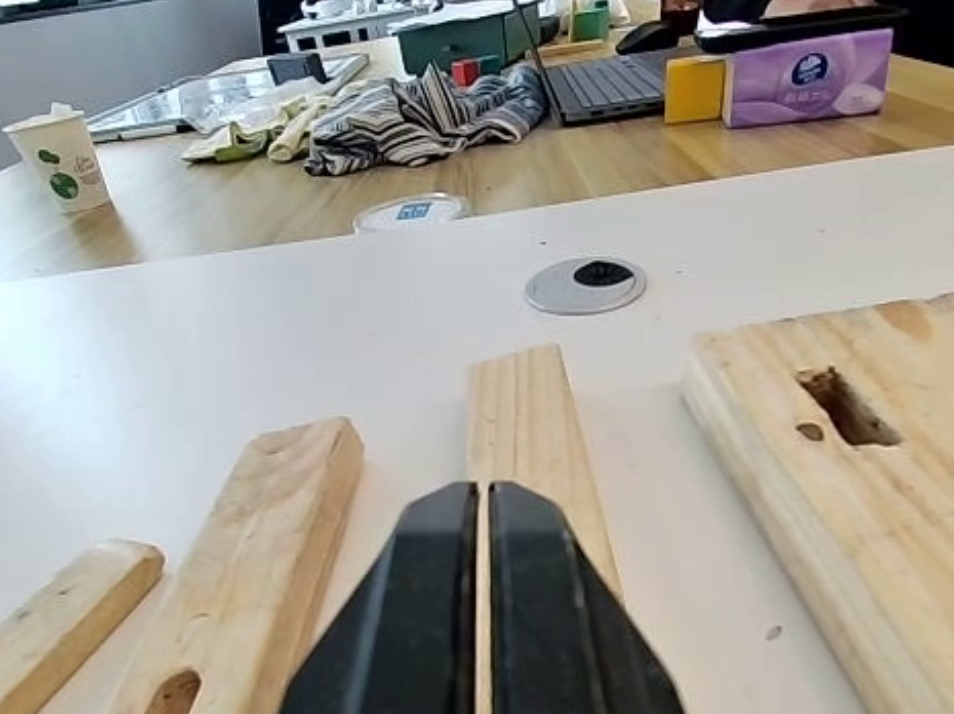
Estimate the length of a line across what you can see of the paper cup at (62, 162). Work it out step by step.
True size ≈ 5.9 cm
Edges: (35, 171), (95, 152)
Apparent size = sqrt((95 - 35)^2 + (171 - 152)^2) = 63 px
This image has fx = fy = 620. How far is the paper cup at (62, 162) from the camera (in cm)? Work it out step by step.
Depth = focal length * true size / apparent size = 620 * 5.9 / 63 = 58.1 cm
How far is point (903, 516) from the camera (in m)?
0.140
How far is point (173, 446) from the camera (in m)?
0.244
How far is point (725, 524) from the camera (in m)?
0.174
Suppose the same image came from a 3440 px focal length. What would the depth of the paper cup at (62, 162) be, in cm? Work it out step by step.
Depth = focal length * true size / apparent size = 3440 * 5.9 / 63 = 322.2 cm
